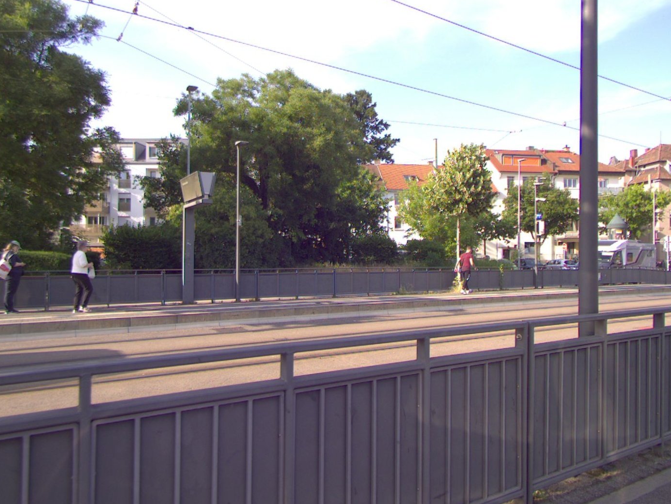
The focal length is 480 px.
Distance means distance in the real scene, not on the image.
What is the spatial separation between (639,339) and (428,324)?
13.9ft

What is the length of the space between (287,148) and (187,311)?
1611 cm

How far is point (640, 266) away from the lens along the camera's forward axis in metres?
27.8

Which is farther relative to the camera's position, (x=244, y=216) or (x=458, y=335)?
(x=244, y=216)

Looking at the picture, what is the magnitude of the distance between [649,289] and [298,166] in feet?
57.3

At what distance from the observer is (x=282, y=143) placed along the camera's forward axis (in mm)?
22698

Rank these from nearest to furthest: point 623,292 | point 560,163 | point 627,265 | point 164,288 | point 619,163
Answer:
point 164,288, point 623,292, point 627,265, point 560,163, point 619,163

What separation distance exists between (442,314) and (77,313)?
884cm

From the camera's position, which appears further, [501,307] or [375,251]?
[375,251]

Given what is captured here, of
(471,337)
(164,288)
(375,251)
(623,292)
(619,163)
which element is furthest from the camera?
(619,163)

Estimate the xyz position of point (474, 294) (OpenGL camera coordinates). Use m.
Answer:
(4.48, -1.34, -15.86)

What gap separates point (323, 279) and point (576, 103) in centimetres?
1320

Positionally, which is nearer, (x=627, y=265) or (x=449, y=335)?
(x=449, y=335)

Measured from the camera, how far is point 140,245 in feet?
70.5

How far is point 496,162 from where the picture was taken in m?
67.2

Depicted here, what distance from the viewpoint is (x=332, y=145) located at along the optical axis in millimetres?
23504

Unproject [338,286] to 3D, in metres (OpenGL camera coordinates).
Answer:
(0.07, -1.11, -16.25)

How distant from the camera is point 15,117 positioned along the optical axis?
15035 mm

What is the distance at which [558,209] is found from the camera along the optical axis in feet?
180

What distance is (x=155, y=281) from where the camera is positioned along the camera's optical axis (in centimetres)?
1281

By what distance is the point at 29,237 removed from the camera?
27.9 metres

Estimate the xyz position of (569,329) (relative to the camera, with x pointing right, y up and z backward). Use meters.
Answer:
(4.95, -1.57, -10.51)

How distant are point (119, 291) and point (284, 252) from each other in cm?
1610
